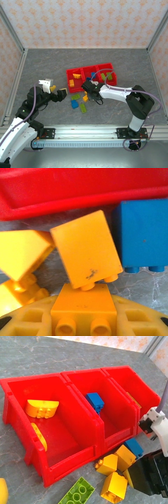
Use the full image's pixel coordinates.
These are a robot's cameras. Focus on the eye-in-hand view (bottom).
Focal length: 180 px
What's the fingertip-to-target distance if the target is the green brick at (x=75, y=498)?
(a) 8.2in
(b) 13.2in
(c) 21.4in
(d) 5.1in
(a) 8.2in
